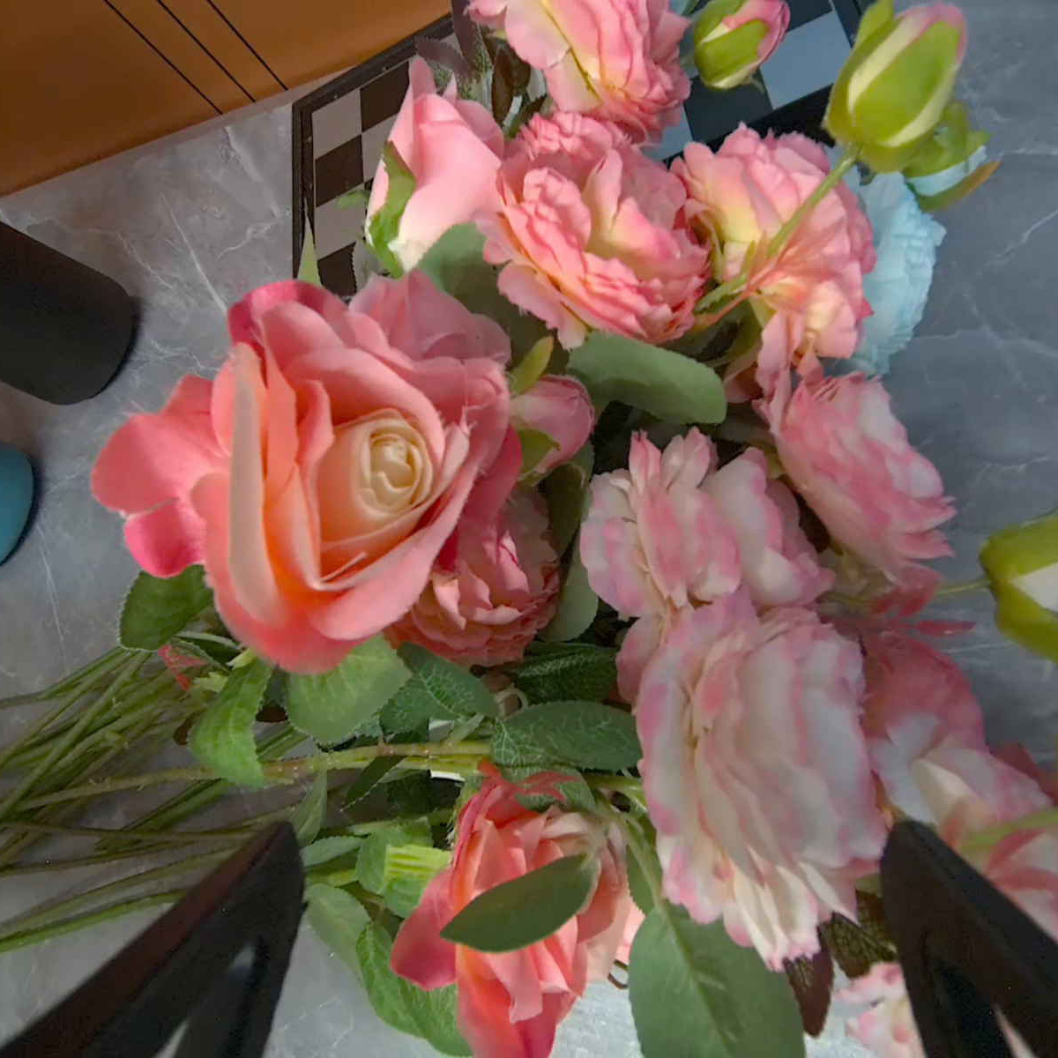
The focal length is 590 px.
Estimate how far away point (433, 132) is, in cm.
18.5
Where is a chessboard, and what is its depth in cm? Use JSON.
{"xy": [341, 119], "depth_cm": 35.9}
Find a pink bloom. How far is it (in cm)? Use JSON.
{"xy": [517, 989], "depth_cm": 16.9}
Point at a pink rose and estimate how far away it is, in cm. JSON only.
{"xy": [306, 472], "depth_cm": 10.9}
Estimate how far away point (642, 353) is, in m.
0.159
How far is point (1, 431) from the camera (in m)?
0.477
